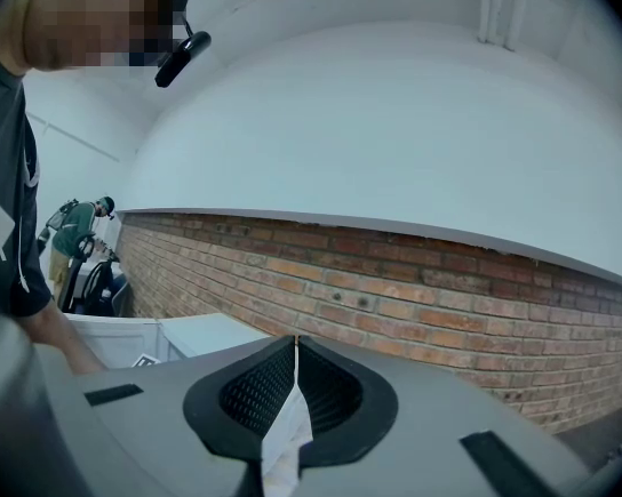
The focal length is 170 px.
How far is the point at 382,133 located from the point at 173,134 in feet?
5.773

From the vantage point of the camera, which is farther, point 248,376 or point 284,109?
point 284,109

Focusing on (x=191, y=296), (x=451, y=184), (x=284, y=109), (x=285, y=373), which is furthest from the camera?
(x=191, y=296)

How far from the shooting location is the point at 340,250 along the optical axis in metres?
0.590

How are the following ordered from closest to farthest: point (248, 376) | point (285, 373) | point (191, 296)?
point (248, 376)
point (285, 373)
point (191, 296)

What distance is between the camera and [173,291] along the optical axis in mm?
867

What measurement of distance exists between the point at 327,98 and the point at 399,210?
566 mm

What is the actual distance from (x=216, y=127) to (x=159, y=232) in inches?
35.59

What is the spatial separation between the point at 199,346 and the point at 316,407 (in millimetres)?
426

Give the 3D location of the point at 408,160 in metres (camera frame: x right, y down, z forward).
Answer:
(0.280, -0.250, 0.429)

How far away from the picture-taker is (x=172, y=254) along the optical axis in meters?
0.947

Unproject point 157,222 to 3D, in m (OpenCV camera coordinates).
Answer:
(-1.273, -0.220, 1.133)

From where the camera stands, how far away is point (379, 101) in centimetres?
50.1

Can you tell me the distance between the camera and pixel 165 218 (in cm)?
108.4

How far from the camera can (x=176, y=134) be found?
1095 millimetres

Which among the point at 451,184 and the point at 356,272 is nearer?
the point at 451,184

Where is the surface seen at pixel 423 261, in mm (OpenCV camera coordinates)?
(354, 39, 493)

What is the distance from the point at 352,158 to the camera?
48.7 centimetres

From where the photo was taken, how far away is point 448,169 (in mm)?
386

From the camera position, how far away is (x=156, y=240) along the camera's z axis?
3.548 ft

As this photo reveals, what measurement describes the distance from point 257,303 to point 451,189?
2.446 feet

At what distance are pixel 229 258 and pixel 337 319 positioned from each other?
54.5 centimetres

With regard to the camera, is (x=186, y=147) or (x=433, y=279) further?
(x=186, y=147)
